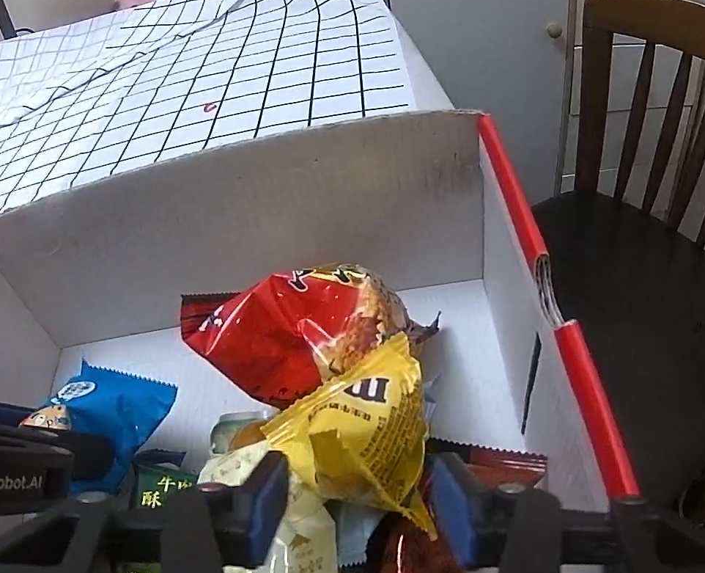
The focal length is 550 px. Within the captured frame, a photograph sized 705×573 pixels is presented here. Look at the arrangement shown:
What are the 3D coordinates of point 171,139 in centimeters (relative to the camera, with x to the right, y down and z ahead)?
(-17.4, -14.3, 49.4)

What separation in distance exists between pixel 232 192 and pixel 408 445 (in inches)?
6.13

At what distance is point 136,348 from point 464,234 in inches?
8.01

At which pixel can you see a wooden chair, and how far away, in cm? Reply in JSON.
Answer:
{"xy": [655, 296], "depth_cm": 64.8}

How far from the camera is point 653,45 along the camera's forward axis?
621 mm

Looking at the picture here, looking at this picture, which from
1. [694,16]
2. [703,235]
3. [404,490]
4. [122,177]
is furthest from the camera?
[703,235]

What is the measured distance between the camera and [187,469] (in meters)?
0.254

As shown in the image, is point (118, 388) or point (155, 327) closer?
point (118, 388)

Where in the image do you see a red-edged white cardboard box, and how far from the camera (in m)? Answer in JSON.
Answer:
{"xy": [226, 234], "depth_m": 0.275}

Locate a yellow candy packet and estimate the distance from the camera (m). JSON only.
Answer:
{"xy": [366, 425], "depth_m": 0.148}

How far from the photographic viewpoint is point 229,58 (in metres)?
0.613

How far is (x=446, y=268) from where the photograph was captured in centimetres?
29.7

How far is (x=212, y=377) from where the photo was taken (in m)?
0.291

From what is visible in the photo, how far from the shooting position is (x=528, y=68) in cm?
80.8

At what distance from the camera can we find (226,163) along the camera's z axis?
24.7 cm

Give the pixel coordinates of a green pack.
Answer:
[153,498]

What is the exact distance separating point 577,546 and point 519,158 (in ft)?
3.091

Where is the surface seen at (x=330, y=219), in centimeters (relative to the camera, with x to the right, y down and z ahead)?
(-1.1, -3.3, 27.1)

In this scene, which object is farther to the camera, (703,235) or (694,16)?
(703,235)

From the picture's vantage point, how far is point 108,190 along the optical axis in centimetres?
25.0

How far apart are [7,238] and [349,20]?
512mm

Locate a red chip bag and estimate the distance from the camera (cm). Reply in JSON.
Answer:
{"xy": [294, 337], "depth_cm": 21.7}
